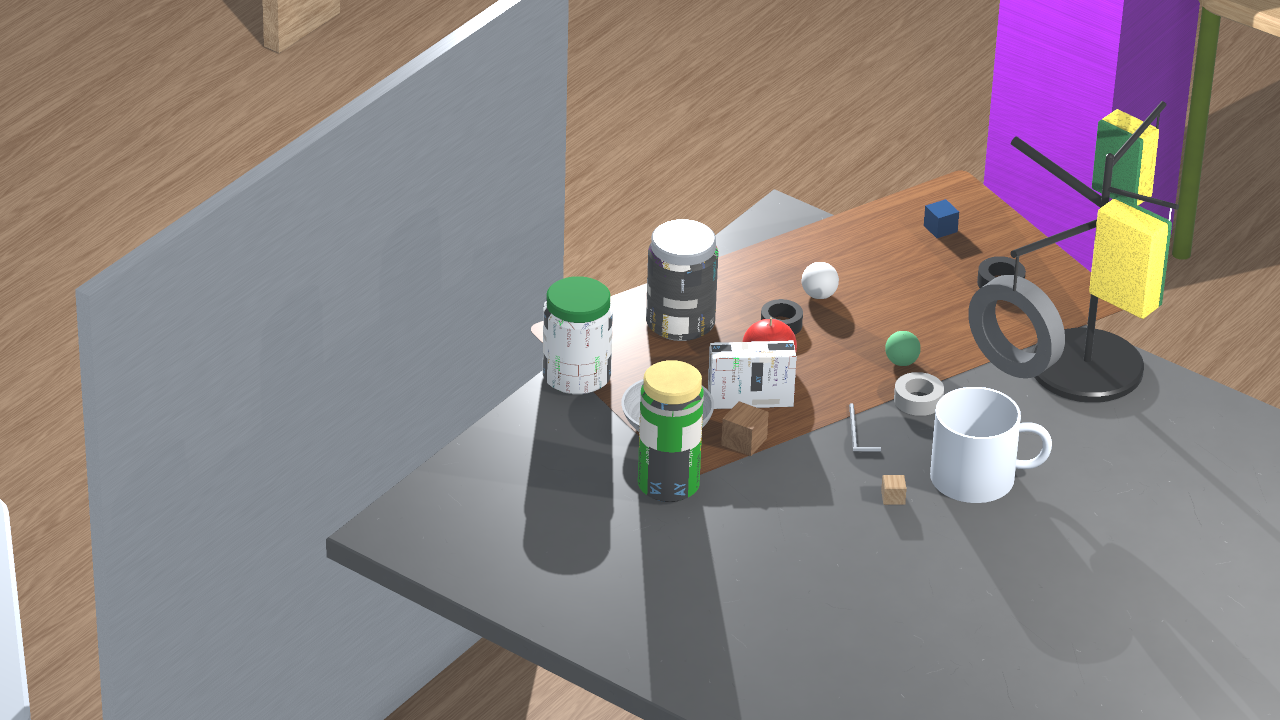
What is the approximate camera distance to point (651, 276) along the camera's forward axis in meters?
4.899

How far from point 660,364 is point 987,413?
0.375 meters

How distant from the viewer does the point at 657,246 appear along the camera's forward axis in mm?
4873

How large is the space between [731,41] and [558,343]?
2115 millimetres

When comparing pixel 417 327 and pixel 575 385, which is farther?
pixel 417 327

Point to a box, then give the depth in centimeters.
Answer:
(752, 374), 480.9 centimeters

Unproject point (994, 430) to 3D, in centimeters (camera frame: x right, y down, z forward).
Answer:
(38.7, 7.7, 475.9)

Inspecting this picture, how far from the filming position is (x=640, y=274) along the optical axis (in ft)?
20.826

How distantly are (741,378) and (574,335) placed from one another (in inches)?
7.53

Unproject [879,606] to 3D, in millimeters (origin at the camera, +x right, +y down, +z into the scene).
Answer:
(252, 259, 4573)

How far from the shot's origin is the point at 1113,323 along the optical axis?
6282mm

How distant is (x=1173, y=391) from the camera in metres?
4.884

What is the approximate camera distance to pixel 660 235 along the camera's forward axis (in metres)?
4.889

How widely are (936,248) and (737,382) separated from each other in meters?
0.397

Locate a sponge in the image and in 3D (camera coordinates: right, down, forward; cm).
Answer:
(1130, 257), at (53.3, -11.1, 473.3)

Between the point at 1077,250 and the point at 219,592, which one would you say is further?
the point at 1077,250

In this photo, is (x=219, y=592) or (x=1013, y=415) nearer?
(x=1013, y=415)

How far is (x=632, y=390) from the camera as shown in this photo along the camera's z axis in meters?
4.810

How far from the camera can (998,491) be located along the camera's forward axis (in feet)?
15.472
